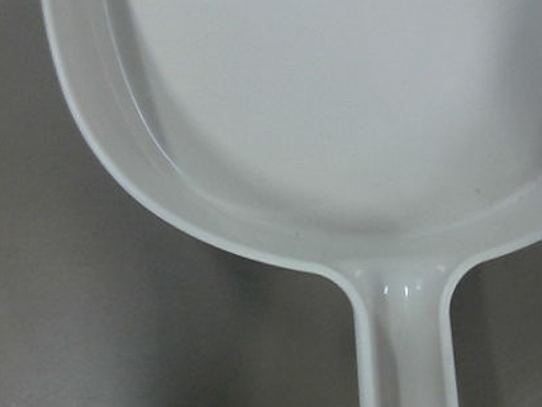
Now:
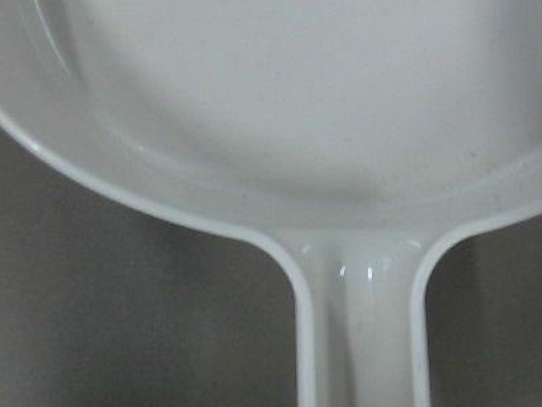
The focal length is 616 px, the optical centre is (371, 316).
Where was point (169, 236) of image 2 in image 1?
[234, 266]
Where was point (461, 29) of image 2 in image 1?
[462, 90]
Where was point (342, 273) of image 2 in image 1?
[385, 292]
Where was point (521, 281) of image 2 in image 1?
[519, 290]
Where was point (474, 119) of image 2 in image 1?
[476, 161]
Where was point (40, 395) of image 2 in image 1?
[135, 399]
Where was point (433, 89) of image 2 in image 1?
[442, 139]
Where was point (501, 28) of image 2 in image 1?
[494, 87]
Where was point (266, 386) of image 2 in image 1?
[316, 384]
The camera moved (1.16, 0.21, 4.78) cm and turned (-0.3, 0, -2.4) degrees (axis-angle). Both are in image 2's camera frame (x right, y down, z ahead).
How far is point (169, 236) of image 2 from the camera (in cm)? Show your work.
In image 1: (234, 266)
Lens distortion: small
With the camera's turn undone = (234, 266) rotated by (0.3, 0, 2.4) degrees = (236, 257)
Shift in x = 236 − 169 = 67 px
Pixels from centre = 236 − 371 = -135 px
Depth = (focal length × move right − pixels from centre × move ahead) ÷ shift = (616 × 1.16 − (-135) × 4.78) ÷ 67 = (714.56 − (-645.3)) ÷ 67 = 1359.86 ÷ 67 = 20.3 cm
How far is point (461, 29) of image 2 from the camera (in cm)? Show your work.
In image 1: (462, 90)
Lens distortion: small
With the camera's turn undone = (462, 90) rotated by (0.3, 0, 2.4) degrees = (472, 90)
Shift in y = 90 − 29 = 61 px
Pixels from centre = 90 − 316 = -226 px
Depth = (focal length × move down − pixels from centre × move ahead) ÷ shift = (616 × 0.21 − (-226) × 4.78) ÷ 61 = (129.36 − (-1080.28)) ÷ 61 = 1209.64 ÷ 61 = 19.8 cm
